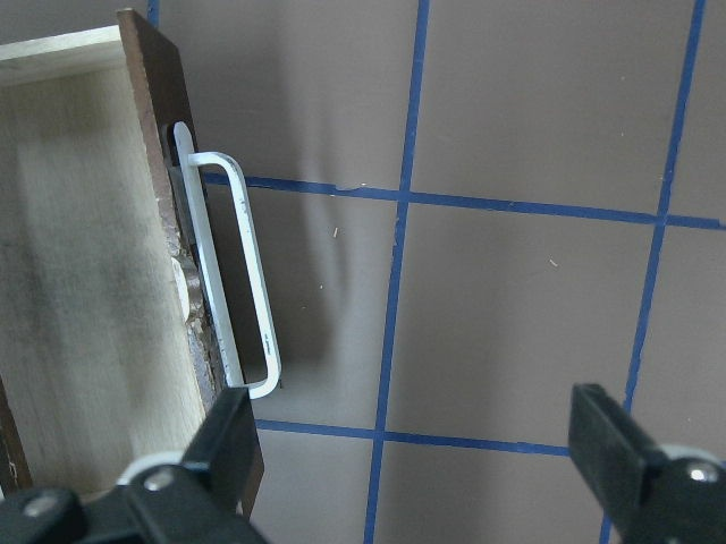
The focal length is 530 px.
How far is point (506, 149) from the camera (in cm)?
47.8
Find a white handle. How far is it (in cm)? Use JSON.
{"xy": [190, 159], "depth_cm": 33.3}
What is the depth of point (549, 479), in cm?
52.9
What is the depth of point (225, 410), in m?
0.13
